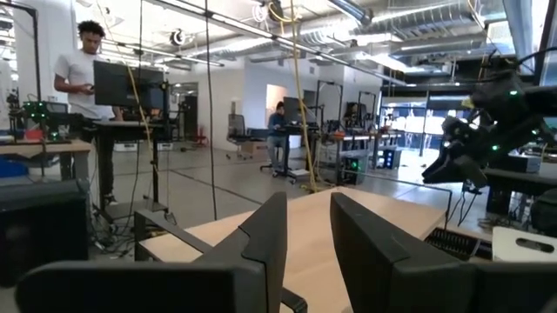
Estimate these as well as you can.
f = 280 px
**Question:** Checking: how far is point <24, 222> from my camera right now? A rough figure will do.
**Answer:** About 1.7 metres.

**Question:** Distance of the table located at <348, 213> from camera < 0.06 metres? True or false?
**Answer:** False.

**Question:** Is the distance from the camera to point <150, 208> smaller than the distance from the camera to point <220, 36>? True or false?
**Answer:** True.

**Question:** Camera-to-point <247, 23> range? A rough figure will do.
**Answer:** About 4.6 metres.

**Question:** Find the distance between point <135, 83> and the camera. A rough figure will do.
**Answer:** About 2.6 metres.

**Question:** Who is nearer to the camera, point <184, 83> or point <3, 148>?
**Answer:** Point <3, 148>.

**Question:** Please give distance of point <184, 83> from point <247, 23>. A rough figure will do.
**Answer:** About 2.1 metres.

